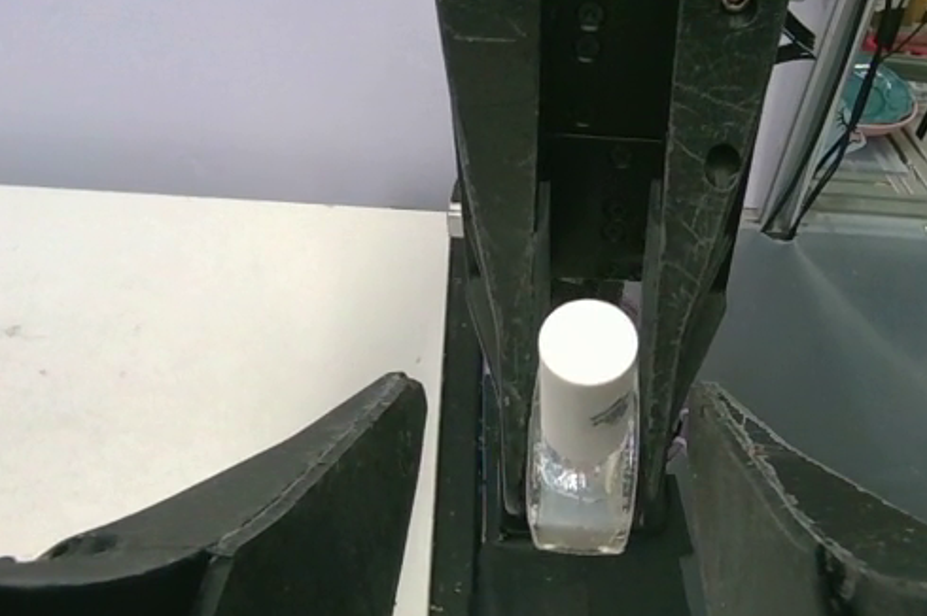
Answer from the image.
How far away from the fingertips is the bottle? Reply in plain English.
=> 2.4 cm in a straight line.
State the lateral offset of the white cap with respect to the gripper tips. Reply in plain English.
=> It's 0.6 cm to the right.
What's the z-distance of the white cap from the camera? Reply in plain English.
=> The white cap sits about 12.6 cm away.
